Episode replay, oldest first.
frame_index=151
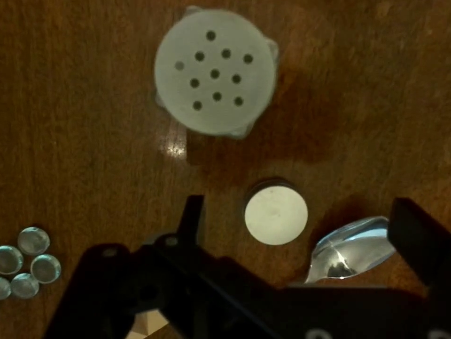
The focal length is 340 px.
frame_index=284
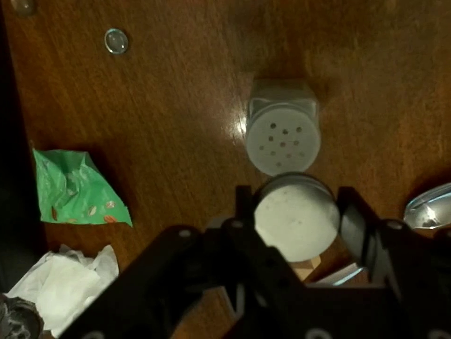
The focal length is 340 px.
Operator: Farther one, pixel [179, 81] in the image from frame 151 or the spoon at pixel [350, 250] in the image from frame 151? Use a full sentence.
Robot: Looking at pixel [179, 81] in the image from frame 151 and the spoon at pixel [350, 250] in the image from frame 151, the one further back is the spoon at pixel [350, 250] in the image from frame 151.
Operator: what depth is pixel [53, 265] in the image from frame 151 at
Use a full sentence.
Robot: In camera coordinates, pixel [53, 265] in the image from frame 151 has a depth of 0.233 meters.
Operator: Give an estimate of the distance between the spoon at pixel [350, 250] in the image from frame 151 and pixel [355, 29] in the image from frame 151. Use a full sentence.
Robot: The actual distance between the spoon at pixel [350, 250] in the image from frame 151 and pixel [355, 29] in the image from frame 151 is close to 0.138 meters.
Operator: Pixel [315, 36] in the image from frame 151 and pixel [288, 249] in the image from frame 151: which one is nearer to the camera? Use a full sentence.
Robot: From the camera's viewpoint, the closer of pixel [315, 36] in the image from frame 151 and pixel [288, 249] in the image from frame 151 is pixel [315, 36] in the image from frame 151.
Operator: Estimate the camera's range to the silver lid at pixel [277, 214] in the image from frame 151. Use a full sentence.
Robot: The distance between the camera and the silver lid at pixel [277, 214] in the image from frame 151 comes out to 0.224 meters.
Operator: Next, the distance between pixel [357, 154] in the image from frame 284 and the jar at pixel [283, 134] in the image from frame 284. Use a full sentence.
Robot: distance from pixel [357, 154] in the image from frame 284 to the jar at pixel [283, 134] in the image from frame 284 is roughly 0.133 meters
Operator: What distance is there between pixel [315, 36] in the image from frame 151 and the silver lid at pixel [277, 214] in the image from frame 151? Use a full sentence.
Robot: The Euclidean distance from pixel [315, 36] in the image from frame 151 to the silver lid at pixel [277, 214] in the image from frame 151 measures 0.113 meters.
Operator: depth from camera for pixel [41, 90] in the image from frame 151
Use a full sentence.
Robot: The camera sees pixel [41, 90] in the image from frame 151 at a depth of 0.213 meters.
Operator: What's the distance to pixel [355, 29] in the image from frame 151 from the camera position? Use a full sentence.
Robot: The range from the camera to pixel [355, 29] in the image from frame 151 is 0.206 meters.
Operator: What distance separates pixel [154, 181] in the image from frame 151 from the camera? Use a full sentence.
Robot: From the lens, pixel [154, 181] in the image from frame 151 is about 0.228 meters away.
